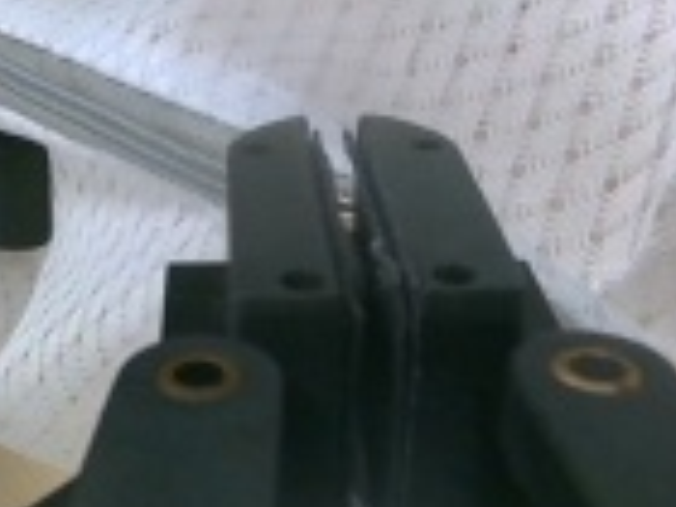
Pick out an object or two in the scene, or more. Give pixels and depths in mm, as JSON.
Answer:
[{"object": "zip", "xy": [94, 103], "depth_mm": 162}]

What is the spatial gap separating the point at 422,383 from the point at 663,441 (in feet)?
0.061

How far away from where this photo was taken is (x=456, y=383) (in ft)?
0.253

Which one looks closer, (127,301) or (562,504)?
(562,504)

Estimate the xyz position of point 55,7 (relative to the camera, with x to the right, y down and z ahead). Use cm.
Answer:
(-4.7, -4.1, 17.0)

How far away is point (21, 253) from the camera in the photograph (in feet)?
0.615

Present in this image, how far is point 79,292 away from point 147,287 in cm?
1.6

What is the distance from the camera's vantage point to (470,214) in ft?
0.285

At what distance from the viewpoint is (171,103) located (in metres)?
0.154

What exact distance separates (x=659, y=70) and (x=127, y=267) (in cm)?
9.4

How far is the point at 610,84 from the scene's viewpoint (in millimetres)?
176

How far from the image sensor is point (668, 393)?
68 mm

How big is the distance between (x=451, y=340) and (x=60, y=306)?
0.124m

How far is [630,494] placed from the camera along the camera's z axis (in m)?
0.059

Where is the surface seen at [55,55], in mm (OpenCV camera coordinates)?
(-46, -32, 164)

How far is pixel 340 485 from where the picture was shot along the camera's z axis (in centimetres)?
7.9

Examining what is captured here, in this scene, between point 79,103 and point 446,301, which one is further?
point 79,103
